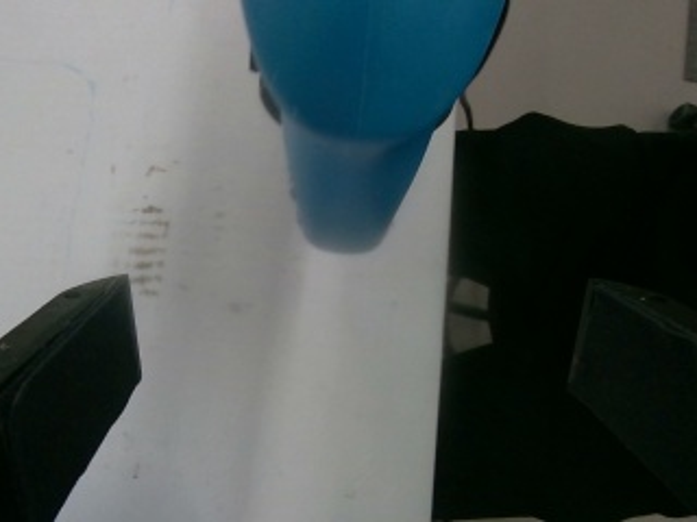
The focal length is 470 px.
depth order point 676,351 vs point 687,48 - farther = point 687,48
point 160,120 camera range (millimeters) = 376
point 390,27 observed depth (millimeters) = 84
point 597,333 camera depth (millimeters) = 92
